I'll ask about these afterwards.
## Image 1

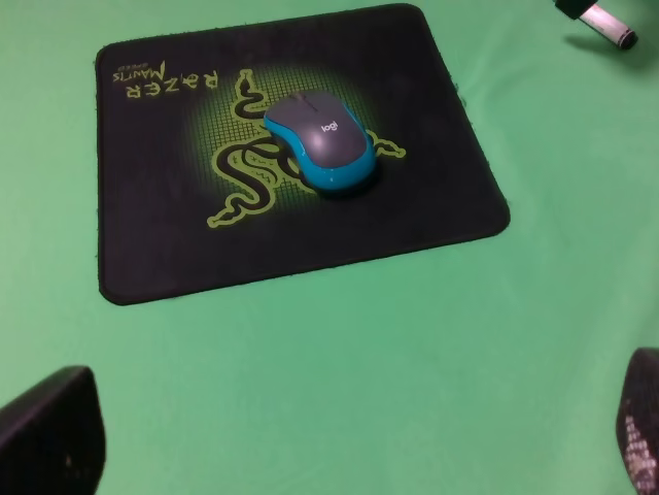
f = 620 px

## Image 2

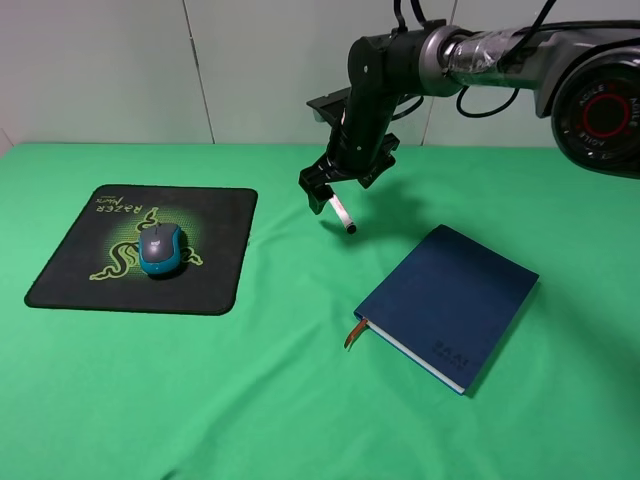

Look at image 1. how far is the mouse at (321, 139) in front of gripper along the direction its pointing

31.0 cm

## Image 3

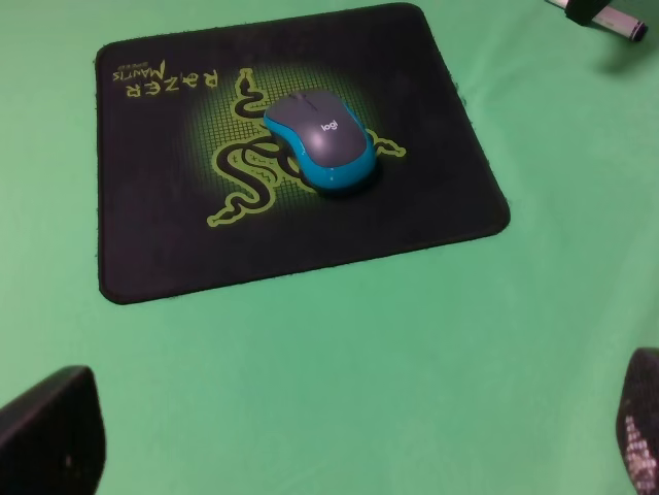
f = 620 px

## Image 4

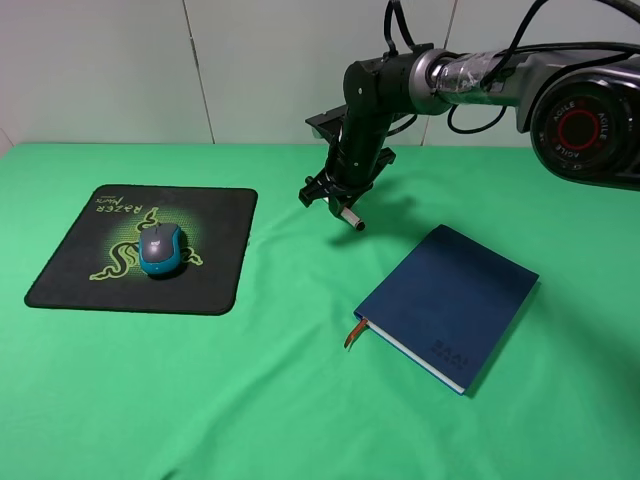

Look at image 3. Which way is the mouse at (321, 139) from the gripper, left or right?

left

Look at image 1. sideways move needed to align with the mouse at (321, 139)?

left by 1.1 cm

